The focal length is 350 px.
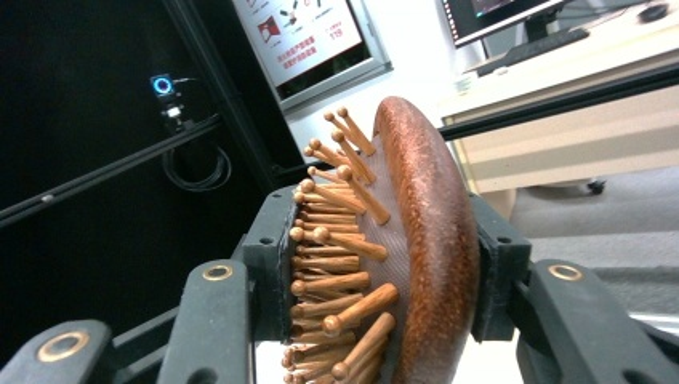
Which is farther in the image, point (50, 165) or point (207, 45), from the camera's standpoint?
point (207, 45)

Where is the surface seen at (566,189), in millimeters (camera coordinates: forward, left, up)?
(1718, -1130, 11)

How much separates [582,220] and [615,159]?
17.51 inches

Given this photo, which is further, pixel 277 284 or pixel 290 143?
pixel 290 143

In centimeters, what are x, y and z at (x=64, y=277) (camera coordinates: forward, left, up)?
(107.8, 85.5, -26.8)

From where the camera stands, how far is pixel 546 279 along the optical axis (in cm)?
6.9

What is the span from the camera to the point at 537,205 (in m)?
1.708

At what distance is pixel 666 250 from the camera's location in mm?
1167

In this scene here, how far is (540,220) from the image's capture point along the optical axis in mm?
1599

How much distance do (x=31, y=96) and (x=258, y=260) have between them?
4.501 ft

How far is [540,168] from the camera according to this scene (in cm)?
125.4

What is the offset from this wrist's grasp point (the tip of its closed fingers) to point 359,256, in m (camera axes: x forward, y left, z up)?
(-0.022, 0.003, -0.010)

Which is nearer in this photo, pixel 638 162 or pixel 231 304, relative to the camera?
pixel 231 304

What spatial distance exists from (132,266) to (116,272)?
0.053 metres

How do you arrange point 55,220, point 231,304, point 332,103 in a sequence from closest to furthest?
point 231,304 → point 55,220 → point 332,103

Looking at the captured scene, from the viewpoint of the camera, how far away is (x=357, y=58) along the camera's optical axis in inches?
53.26

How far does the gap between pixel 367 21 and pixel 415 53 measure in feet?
0.686

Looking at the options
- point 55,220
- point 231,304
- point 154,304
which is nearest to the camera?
point 231,304

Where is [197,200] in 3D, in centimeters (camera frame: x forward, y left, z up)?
(142.6, 57.8, -3.7)

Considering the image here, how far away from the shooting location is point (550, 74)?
1.015 m

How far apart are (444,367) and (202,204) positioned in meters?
1.493

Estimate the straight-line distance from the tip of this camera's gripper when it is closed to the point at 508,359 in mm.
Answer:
394

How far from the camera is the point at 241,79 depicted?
55.59 inches

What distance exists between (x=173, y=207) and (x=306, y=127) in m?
0.684

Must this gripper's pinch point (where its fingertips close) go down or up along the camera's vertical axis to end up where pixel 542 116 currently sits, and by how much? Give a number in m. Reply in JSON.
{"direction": "up", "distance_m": 0.197}

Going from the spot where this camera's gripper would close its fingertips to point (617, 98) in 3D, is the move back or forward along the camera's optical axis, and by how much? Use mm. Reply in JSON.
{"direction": "forward", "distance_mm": 657}

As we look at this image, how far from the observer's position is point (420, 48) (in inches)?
50.28
